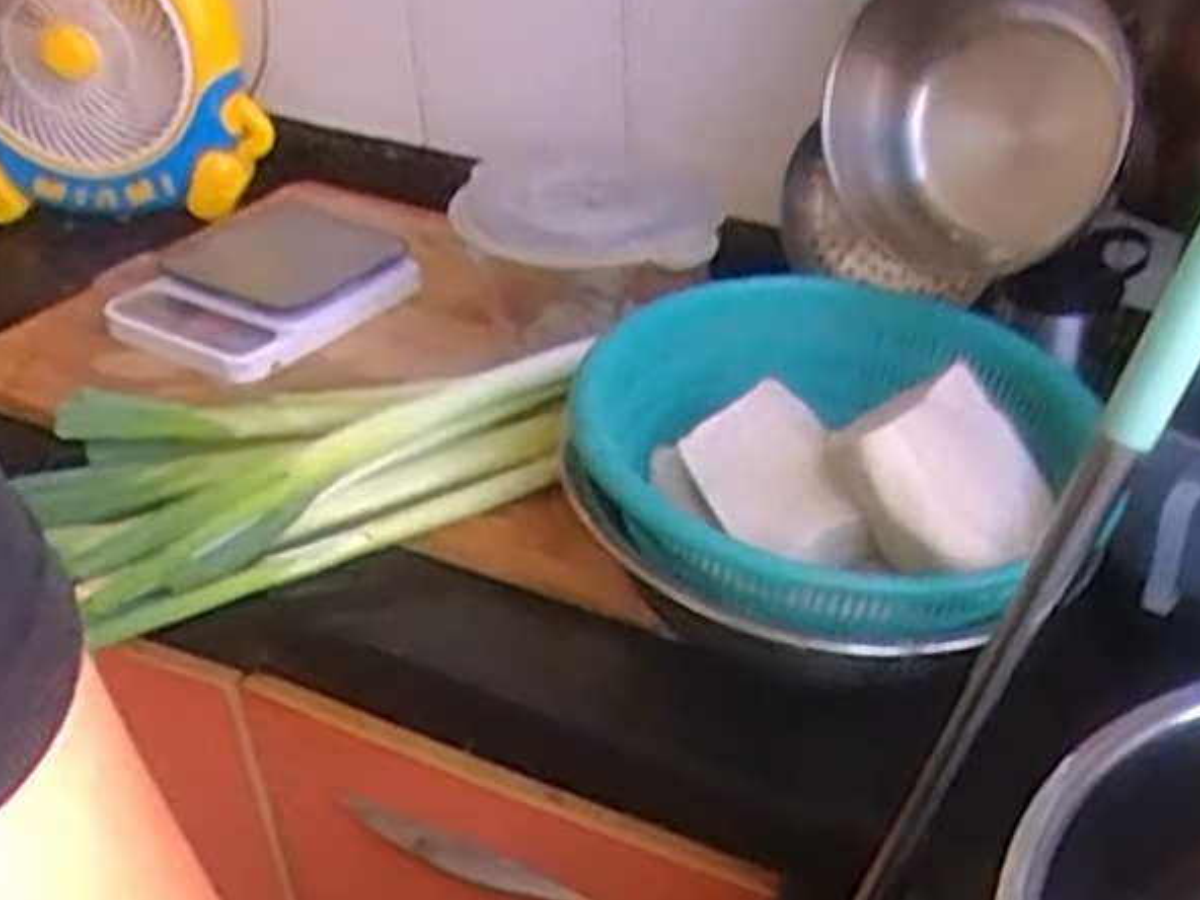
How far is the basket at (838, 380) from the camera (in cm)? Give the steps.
Opposite edges: (566, 438), (1093, 438)
True size ≈ 29.4 cm
Apparent size = 1093 − 566 = 527 px
Focal length ≈ 1480 px
Distance from the camera = focal length × true size ÷ apparent size = 1480 × 29.4 ÷ 527 = 82.6 cm
